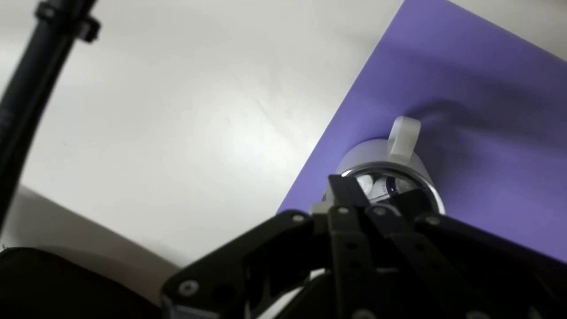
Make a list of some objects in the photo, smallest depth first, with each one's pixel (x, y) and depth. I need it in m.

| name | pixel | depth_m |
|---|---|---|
| white mug | [396, 153] | 0.230 |
| purple sheet | [490, 103] | 0.282 |
| black fabric object | [34, 283] | 0.414 |

